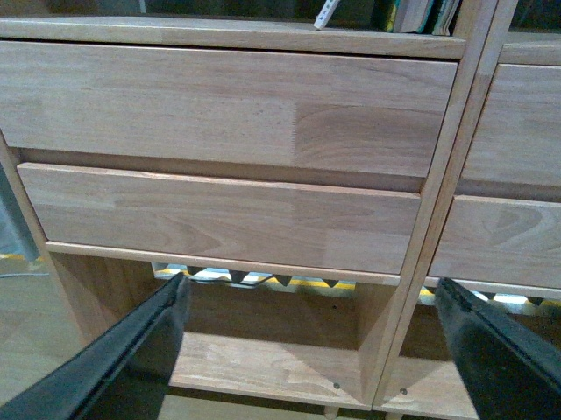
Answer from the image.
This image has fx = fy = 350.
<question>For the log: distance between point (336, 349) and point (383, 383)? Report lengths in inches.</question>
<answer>about 6.3 inches</answer>
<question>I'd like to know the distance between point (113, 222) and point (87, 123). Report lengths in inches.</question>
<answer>about 5.8 inches</answer>
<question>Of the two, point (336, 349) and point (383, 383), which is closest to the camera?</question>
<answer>point (383, 383)</answer>
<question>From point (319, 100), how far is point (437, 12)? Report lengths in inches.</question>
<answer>about 6.1 inches</answer>
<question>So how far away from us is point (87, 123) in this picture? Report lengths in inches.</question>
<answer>about 16.9 inches</answer>
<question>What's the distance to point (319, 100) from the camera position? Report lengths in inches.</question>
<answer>about 15.0 inches</answer>
